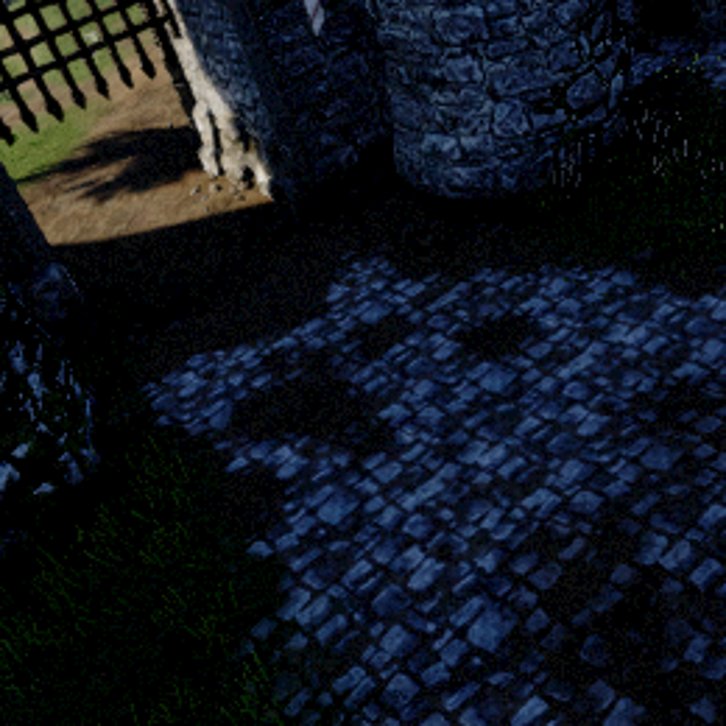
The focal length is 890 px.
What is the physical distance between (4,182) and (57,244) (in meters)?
5.63

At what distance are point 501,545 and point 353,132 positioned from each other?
10916 millimetres

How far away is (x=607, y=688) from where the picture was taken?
792cm

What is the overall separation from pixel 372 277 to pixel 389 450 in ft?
13.8

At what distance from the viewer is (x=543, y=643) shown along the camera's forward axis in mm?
8581

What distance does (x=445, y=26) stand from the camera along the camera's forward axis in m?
14.4

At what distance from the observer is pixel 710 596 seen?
827 cm

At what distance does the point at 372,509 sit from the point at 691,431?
3891 millimetres

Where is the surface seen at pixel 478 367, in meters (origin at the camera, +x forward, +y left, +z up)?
(12.32, -1.67, -0.04)

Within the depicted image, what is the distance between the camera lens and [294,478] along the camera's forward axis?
11707mm

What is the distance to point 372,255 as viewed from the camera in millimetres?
15531

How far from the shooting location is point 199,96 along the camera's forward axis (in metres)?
19.7

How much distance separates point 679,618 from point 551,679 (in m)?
1.34

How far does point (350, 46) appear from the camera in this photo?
1736cm

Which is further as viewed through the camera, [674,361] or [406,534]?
[674,361]

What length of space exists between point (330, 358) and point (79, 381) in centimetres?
374

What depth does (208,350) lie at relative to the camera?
14.7 m

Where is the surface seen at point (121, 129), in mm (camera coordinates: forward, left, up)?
(24861, 6331, 6340)

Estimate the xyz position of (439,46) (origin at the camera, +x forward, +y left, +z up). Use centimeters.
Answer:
(1474, -135, 535)
